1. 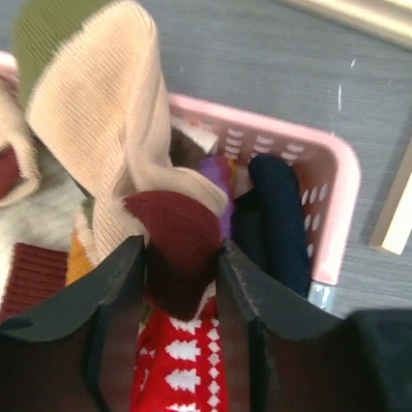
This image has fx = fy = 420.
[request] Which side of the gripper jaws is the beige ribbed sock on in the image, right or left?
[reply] Left.
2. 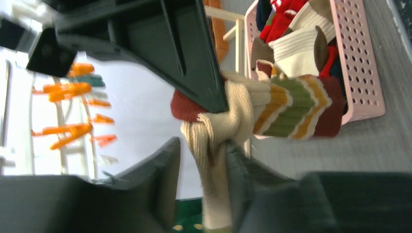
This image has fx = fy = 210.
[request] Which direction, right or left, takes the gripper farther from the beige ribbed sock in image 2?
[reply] Left.
